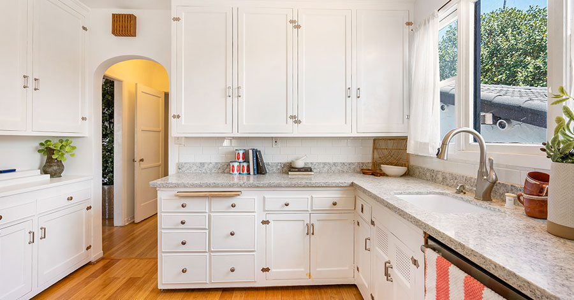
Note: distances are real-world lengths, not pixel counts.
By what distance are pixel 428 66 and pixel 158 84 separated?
175 inches

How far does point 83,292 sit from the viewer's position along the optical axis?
2.24 metres

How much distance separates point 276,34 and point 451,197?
193cm

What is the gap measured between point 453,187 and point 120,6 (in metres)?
3.42

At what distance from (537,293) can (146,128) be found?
4.45m

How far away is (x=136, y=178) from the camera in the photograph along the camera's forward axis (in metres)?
3.89

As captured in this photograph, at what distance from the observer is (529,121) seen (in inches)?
57.4

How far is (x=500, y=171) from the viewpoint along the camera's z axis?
5.23 feet

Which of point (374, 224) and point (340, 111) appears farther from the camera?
point (340, 111)

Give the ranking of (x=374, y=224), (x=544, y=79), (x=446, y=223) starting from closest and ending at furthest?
1. (x=446, y=223)
2. (x=544, y=79)
3. (x=374, y=224)

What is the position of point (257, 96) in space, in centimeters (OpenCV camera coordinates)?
(-27, -49, 248)

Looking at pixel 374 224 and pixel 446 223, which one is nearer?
pixel 446 223

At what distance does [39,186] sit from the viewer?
2102 mm

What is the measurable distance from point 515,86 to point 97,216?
3622 mm

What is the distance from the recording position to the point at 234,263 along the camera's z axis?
2.21 m

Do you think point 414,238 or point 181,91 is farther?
point 181,91

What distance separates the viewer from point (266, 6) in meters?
2.46

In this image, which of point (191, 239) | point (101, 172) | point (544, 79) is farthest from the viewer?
point (101, 172)

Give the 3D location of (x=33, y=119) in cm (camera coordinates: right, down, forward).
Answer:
(-205, -25, 219)

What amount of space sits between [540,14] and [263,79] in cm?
187

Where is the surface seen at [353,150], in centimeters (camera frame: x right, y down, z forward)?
(70, 0, 288)

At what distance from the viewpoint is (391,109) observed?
2.55 metres

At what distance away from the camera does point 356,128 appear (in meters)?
2.54
